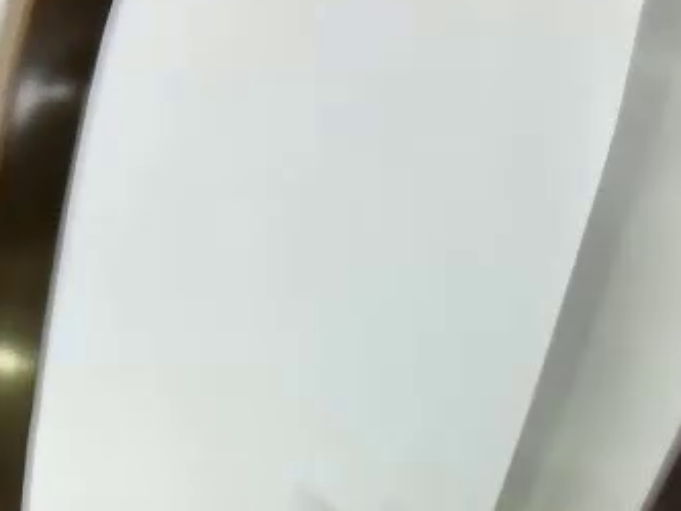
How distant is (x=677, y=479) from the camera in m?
0.127

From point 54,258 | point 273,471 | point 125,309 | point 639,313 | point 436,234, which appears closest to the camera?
point 639,313

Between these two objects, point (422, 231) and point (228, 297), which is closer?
point (422, 231)

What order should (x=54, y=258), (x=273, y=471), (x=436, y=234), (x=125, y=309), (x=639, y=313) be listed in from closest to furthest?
(x=639, y=313), (x=436, y=234), (x=273, y=471), (x=125, y=309), (x=54, y=258)

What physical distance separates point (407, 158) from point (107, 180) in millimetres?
125

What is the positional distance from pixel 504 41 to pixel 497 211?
36mm

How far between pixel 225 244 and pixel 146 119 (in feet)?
0.194

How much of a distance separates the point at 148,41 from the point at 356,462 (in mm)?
152

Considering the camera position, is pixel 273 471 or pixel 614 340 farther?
pixel 273 471

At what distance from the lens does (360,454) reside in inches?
6.63

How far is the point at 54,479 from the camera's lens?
10.55 inches

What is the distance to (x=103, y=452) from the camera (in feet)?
0.799

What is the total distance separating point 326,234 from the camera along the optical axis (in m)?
0.179

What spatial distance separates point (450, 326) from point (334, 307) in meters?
0.032

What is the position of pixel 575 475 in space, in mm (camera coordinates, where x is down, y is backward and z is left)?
(44, -141, -48)

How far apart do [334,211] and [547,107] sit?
59 mm

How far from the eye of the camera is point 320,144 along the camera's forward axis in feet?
0.600

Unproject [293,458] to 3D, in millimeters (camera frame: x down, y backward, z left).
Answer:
(51, -180, 12)

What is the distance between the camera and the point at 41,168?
26.2cm

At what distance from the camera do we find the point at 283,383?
184mm

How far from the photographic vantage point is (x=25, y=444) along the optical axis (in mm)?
285

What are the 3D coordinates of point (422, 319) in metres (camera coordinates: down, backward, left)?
(0.014, -0.160, -0.018)
